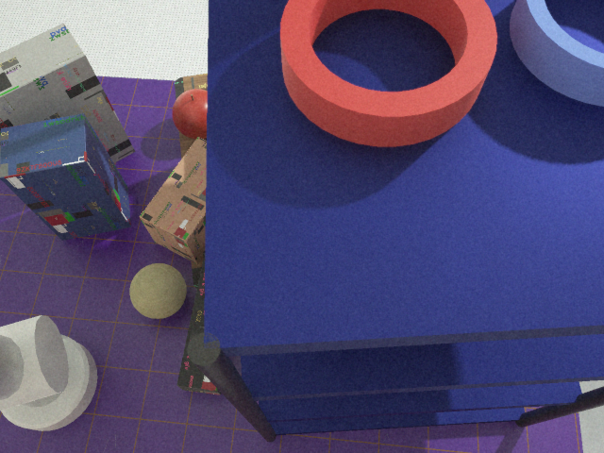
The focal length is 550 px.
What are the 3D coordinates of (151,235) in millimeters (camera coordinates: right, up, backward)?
(-193, -12, -706)

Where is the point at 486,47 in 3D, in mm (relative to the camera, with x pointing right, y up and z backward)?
(86, 84, -261)

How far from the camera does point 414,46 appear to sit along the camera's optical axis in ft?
0.960

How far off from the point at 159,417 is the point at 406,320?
48.9cm

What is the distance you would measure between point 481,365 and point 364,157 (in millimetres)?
179

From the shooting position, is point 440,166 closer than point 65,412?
Yes

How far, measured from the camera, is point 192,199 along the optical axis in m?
0.667

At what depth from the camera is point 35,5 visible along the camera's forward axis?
2019 mm

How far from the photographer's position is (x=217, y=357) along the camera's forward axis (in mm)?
225

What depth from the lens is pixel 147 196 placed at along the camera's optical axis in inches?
29.80

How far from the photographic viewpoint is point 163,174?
77.2 centimetres

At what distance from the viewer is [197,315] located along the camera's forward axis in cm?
64.8

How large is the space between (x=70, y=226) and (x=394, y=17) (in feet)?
1.770

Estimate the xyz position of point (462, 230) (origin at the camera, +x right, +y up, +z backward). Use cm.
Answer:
(7.1, -0.2, -24.7)

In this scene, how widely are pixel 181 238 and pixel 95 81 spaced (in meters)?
0.211

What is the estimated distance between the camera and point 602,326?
0.757 ft

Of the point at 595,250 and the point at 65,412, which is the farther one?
the point at 65,412

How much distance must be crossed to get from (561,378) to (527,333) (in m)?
0.151

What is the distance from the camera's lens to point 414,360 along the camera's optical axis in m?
0.363

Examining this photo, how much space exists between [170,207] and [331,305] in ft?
1.529
